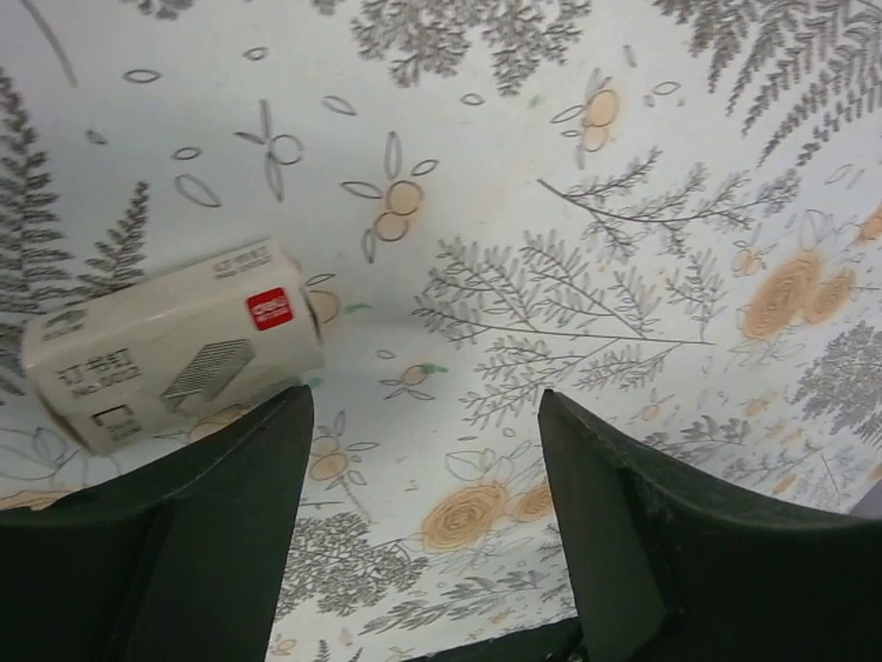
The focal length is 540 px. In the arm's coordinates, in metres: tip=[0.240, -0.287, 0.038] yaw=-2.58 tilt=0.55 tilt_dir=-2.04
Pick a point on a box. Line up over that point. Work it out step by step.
Box: pixel (130, 364)
Going straight down, the gripper lands at: (395, 361)
Offset right in the image ~ -0.065 m
Offset up in the image ~ 0.032 m
Image right, in the arm's axes = (cos(yaw), sin(yaw)) = (cos(-2.58), sin(-2.58)) = (-0.846, -0.533)
Image up, in the arm's axes = (-sin(yaw), cos(yaw)) = (0.533, -0.846)
Move = offset right * image right + offset up * image up = -0.065 * (-0.846, -0.533) + 0.032 * (0.533, -0.846) = (0.072, 0.008) m
Goal = tip + move = (0.240, -0.287) + (0.072, 0.008) = (0.312, -0.279) m
Distance to move = sqrt(0.072**2 + 0.008**2) = 0.072 m
Lined up already (within 0.02 m)? 0.072 >= 0.02, so no
